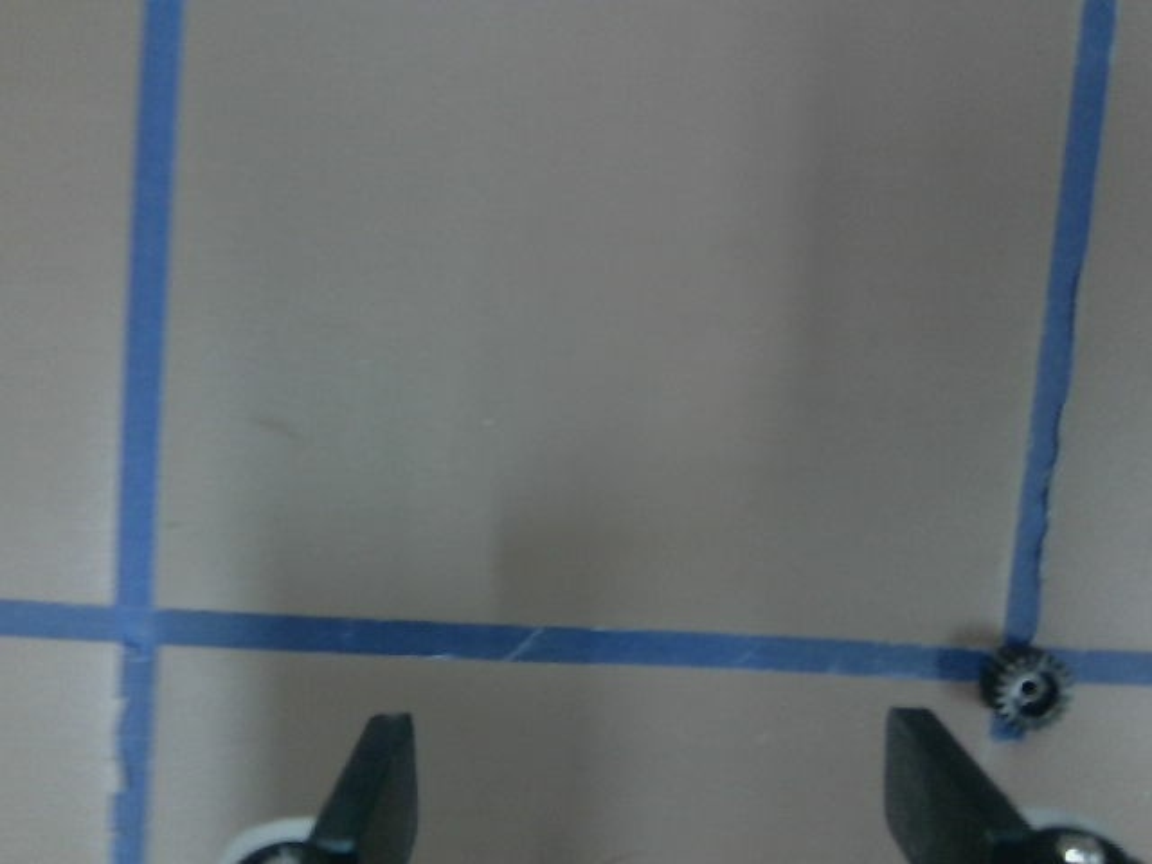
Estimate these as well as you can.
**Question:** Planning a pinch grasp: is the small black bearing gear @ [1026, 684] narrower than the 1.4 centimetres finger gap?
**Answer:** No

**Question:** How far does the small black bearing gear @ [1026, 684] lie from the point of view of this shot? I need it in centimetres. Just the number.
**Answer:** 23.6

